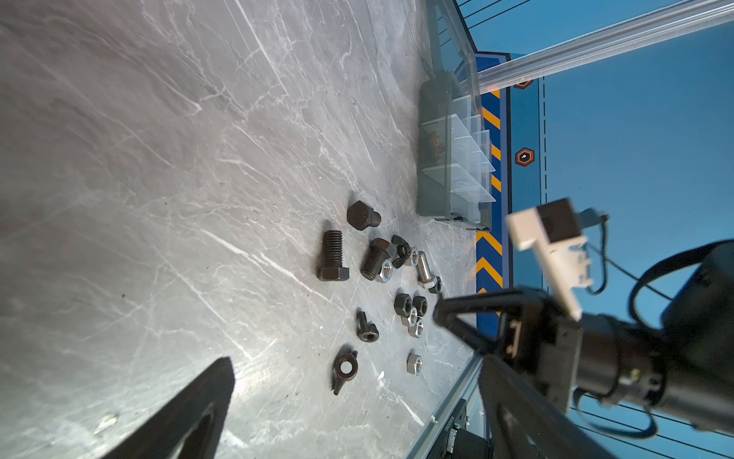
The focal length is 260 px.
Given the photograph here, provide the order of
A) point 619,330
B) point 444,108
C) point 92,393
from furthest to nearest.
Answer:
point 444,108
point 619,330
point 92,393

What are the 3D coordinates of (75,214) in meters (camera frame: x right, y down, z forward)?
(-0.120, -0.005, 0.109)

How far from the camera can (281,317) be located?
0.19 m

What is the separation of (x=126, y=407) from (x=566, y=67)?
913mm

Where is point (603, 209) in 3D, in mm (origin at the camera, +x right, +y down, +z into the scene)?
(575, -36, 600)

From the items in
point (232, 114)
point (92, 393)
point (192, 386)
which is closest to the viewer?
point (192, 386)

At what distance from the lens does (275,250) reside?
0.615ft

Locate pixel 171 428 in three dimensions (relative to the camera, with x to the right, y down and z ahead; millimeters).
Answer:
(-46, 47, 64)

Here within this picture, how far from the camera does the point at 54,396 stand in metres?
0.10

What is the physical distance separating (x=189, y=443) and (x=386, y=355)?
0.862 ft

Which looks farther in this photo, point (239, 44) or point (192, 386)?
point (239, 44)

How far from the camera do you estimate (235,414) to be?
0.534 ft

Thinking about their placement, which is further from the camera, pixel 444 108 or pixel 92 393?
pixel 444 108

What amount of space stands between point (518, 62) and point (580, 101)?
17.3cm

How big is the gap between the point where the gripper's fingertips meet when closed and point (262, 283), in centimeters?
10.8

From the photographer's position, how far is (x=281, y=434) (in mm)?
190

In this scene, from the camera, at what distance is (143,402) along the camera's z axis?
127mm

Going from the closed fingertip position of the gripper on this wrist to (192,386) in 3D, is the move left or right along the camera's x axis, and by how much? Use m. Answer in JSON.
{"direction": "left", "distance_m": 0.049}

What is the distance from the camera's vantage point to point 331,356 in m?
0.23

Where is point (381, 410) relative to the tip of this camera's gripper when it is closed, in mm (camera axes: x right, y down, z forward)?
(27, 151, 204)

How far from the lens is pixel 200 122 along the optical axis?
0.485 feet

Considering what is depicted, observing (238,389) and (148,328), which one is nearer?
(148,328)

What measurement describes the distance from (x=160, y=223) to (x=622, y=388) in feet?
1.06

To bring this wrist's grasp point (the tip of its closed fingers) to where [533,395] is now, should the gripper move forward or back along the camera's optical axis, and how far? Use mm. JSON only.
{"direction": "back", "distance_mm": 20}

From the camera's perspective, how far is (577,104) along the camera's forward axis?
0.63 meters

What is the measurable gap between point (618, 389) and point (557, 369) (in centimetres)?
5.1

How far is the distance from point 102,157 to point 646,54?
36.79 inches
